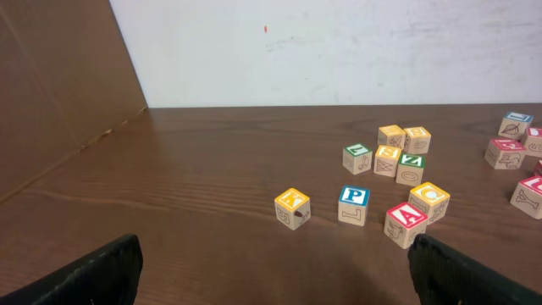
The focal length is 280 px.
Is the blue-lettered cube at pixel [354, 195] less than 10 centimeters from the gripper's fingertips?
no
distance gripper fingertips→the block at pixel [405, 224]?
21.7 centimeters
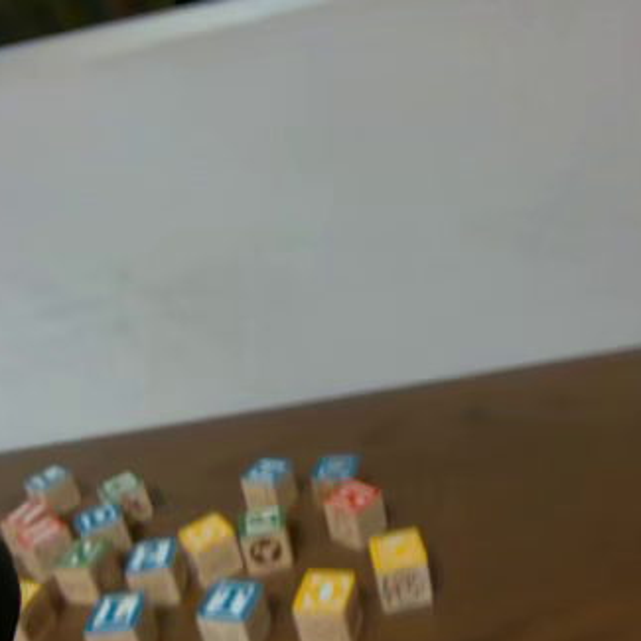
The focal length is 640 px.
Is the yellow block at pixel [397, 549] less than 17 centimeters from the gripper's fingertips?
no
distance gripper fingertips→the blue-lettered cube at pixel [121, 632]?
31.1 centimeters
